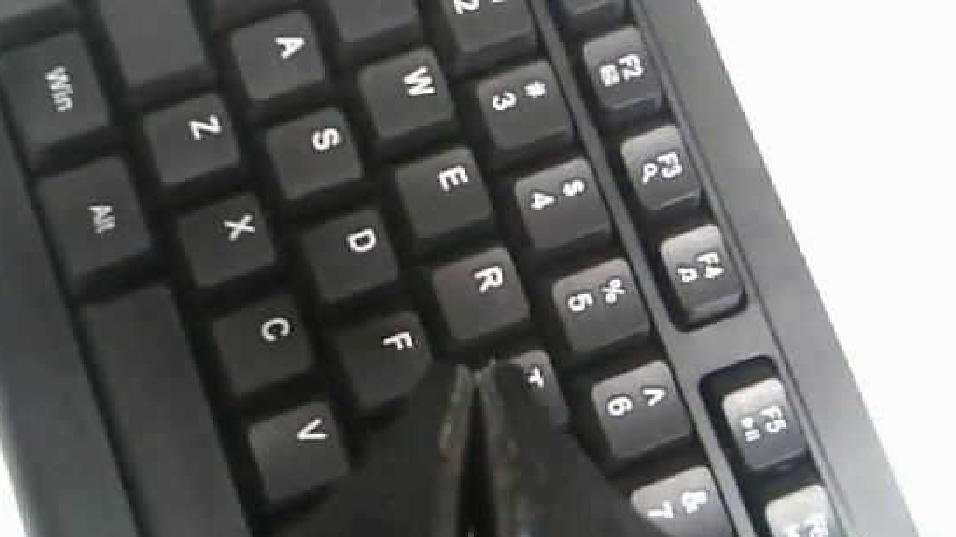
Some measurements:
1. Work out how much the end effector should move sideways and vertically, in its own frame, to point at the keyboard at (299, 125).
The gripper should go 3.0 centimetres to the left and 3.8 centimetres up.
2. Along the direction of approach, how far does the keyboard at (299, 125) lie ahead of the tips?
Looks like 4.7 centimetres.
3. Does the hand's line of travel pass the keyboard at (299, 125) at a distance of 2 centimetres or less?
no
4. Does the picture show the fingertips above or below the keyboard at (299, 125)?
In the picture, the fingertips are below the keyboard at (299, 125).
